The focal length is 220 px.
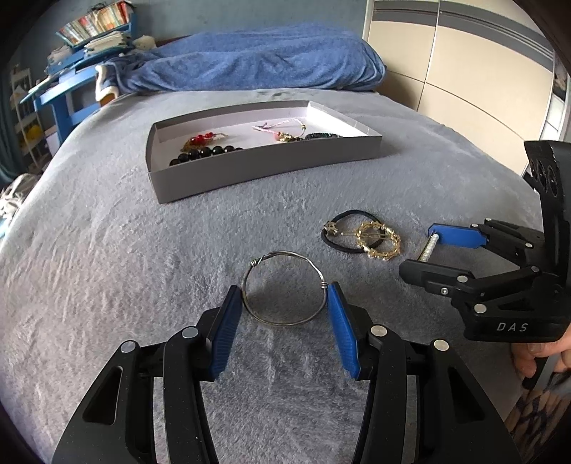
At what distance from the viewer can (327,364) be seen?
4.02 inches

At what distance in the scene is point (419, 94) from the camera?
111.9 centimetres

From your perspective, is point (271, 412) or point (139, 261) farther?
point (139, 261)

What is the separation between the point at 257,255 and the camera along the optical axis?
152mm

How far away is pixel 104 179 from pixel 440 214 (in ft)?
1.392

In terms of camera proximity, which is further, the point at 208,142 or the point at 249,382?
the point at 208,142

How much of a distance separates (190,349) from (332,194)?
18.4cm

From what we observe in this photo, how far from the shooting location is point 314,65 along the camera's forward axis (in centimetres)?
77.7

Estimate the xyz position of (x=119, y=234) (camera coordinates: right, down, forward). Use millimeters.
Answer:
(-147, -2, 154)

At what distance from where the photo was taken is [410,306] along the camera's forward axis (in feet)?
0.417

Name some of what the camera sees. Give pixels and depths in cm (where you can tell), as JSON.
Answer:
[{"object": "blue blanket", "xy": [257, 68], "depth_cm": 74.0}, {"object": "grey tray", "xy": [250, 168], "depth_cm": 20.5}, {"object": "silver wire bangle", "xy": [284, 288]}]

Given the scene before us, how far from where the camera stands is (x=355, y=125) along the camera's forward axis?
0.303m

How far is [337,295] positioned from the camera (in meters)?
0.103

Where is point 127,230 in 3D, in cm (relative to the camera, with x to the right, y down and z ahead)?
(-14.0, -0.5, 15.8)

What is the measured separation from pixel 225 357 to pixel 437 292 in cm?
12.7

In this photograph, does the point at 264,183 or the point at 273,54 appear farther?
the point at 273,54

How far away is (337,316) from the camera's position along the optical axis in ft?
0.308
